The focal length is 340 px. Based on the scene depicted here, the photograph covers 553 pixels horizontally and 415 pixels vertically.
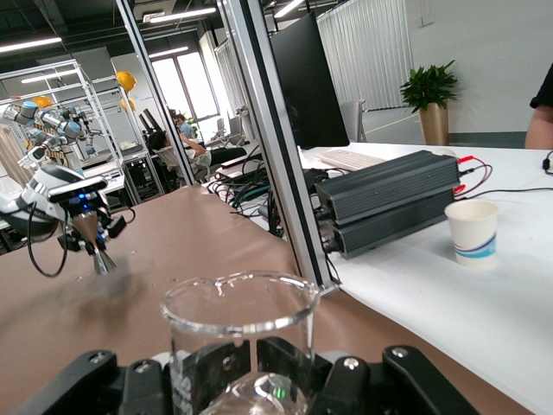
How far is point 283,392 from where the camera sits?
9.1 cm

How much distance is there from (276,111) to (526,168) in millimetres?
658

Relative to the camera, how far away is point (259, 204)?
1.038 m

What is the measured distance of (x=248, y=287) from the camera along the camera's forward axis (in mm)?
142

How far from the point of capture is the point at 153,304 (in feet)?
2.044

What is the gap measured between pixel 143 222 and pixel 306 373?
1.203 m

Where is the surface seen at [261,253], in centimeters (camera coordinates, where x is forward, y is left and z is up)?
(69.8, 3.6, -9.4)

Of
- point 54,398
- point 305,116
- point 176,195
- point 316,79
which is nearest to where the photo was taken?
point 54,398

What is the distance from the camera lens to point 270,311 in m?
0.135

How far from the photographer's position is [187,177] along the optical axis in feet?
5.060

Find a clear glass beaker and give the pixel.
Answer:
(238, 341)

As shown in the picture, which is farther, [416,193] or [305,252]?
[416,193]

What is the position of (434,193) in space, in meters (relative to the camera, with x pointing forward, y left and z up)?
(0.606, -0.283, 0.028)

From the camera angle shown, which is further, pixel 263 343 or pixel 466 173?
pixel 466 173

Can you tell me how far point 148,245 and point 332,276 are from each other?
611 mm

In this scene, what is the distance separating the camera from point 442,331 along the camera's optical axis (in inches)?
15.60

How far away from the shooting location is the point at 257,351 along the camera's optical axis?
10.3 centimetres

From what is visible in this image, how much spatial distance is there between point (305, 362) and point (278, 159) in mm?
360
